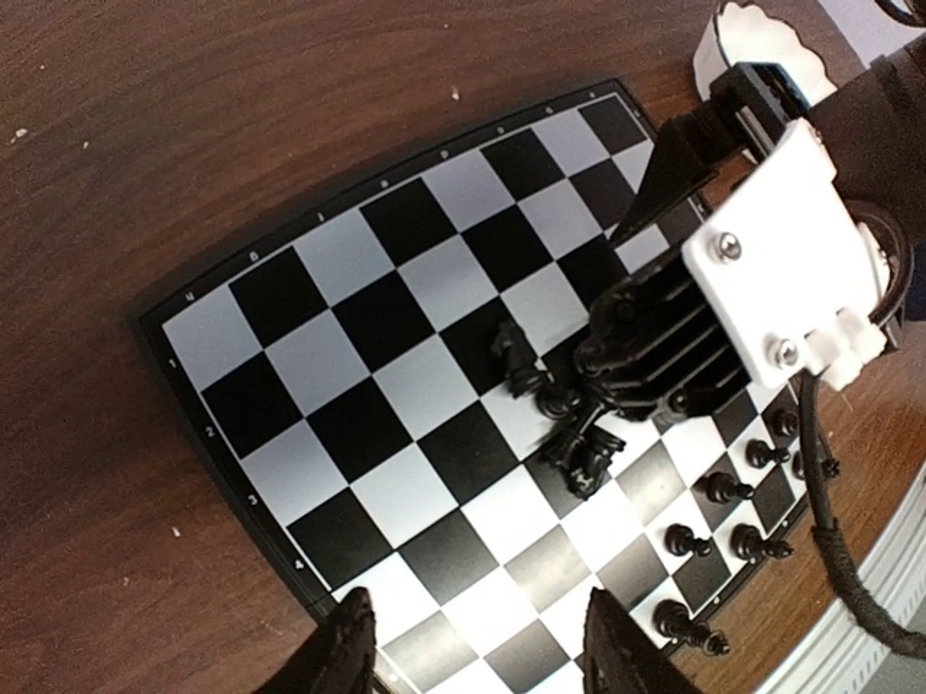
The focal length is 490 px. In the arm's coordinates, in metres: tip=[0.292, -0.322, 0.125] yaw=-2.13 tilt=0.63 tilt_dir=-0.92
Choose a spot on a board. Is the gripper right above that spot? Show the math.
Board: at (365, 437)
Where the gripper would land: (420, 530)
Error right in the image ≈ -0.022 m
Error up in the image ≈ 0.037 m
Image right, in the arm's axes = (cos(yaw), sin(yaw)) = (cos(-2.13), sin(-2.13)) = (-0.531, -0.848)
Image up, in the arm's axes = (-sin(yaw), cos(yaw)) = (0.848, -0.531)
Move = error right × image right + error up × image up = -0.022 × (-0.531, -0.848) + 0.037 × (0.848, -0.531) = (0.043, -0.001) m
New position = tip + move = (0.292, -0.322) + (0.043, -0.001) = (0.335, -0.323) m
Distance to move = √(0.043² + (-0.001)²) = 0.043 m
Lined up (within 0.02 m)? 0.043 ≥ 0.02, so no
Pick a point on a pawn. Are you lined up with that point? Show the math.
Pawn: at (683, 542)
Where the gripper would land: (420, 530)
Error right in the image ≈ 0.123 m
Error up in the image ≈ -0.016 m
Image right, in the arm's axes = (cos(yaw), sin(yaw)) = (cos(-2.13), sin(-2.13)) = (-0.531, -0.848)
Image up, in the arm's axes = (-sin(yaw), cos(yaw)) = (0.848, -0.531)
Move = error right × image right + error up × image up = 0.123 × (-0.531, -0.848) + (-0.016) × (0.848, -0.531) = (-0.079, -0.096) m
New position = tip + move = (0.292, -0.322) + (-0.079, -0.096) = (0.213, -0.418) m
Distance to move = √((-0.079)² + (-0.096)²) = 0.124 m
Lined up (within 0.02 m)? 0.124 ≥ 0.02, so no
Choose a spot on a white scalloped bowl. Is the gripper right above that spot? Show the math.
White scalloped bowl: at (741, 35)
Where the gripper would land: (420, 530)
Error right in the image ≈ 0.219 m
Error up in the image ≈ 0.316 m
Image right, in the arm's axes = (cos(yaw), sin(yaw)) = (cos(-2.13), sin(-2.13)) = (-0.531, -0.848)
Image up, in the arm's axes = (-sin(yaw), cos(yaw)) = (0.848, -0.531)
Move = error right × image right + error up × image up = 0.219 × (-0.531, -0.848) + 0.316 × (0.848, -0.531) = (0.152, -0.354) m
New position = tip + move = (0.292, -0.322) + (0.152, -0.354) = (0.444, -0.676) m
Distance to move = √(0.152² + (-0.354)²) = 0.385 m
Lined up (within 0.02 m)? 0.385 ≥ 0.02, so no
